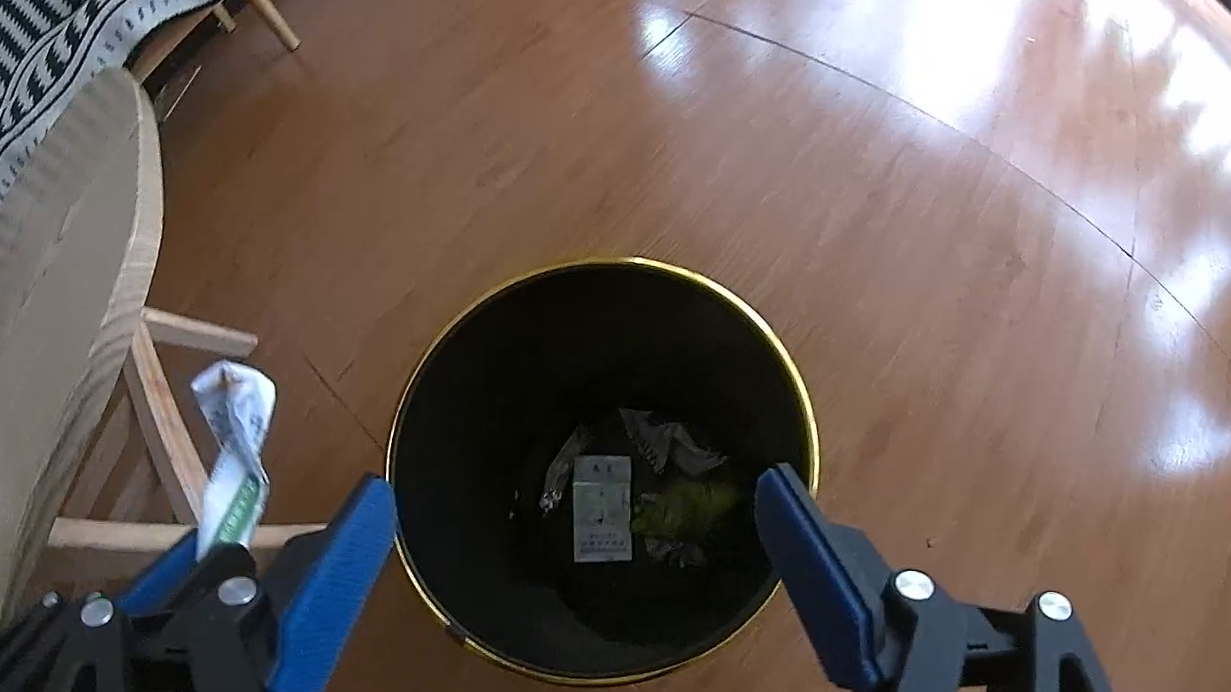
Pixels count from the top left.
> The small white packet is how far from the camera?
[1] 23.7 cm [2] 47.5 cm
2
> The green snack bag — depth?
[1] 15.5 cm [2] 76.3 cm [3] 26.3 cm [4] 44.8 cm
4
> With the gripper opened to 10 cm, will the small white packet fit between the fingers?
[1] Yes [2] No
1
